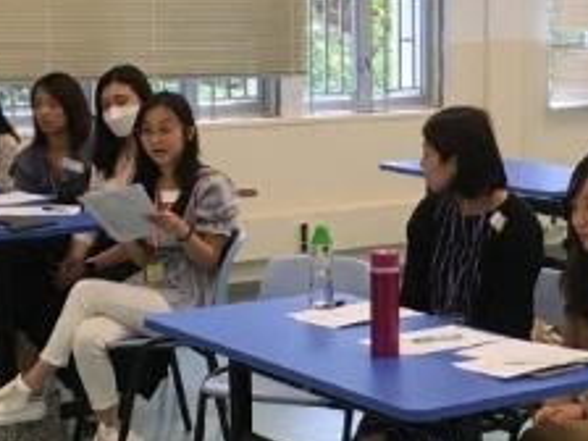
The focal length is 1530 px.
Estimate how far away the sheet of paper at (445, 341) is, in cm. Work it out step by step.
Edge pixels: (399, 346), (503, 337)
True span ≈ 21.5 cm
Span in pixels = √((503 − 399)² + (346 − 337)²) = 104 px
Depth = focal length × true span ÷ span in pixels = 1530 × 21.5 ÷ 104 = 316.3 cm
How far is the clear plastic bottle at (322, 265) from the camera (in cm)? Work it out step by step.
Edge pixels: (318, 223), (322, 307)
True span ≈ 20.0 cm
Span in pixels = √((322 − 318)² + (307 − 223)²) = 84 px
Depth = focal length × true span ÷ span in pixels = 1530 × 20.0 ÷ 84 = 364.3 cm
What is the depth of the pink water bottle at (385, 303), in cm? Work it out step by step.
Edge pixels: (385, 247), (385, 357)
True span ≈ 21.7 cm
Span in pixels = 357 − 247 = 110 px
Depth = focal length × true span ÷ span in pixels = 1530 × 21.7 ÷ 110 = 301.8 cm
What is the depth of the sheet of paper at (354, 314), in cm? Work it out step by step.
Edge pixels: (290, 315), (418, 314)
True span ≈ 28.3 cm
Span in pixels = √((418 − 290)² + (315 − 314)²) = 128 px
Depth = focal length × true span ÷ span in pixels = 1530 × 28.3 ÷ 128 = 338.3 cm
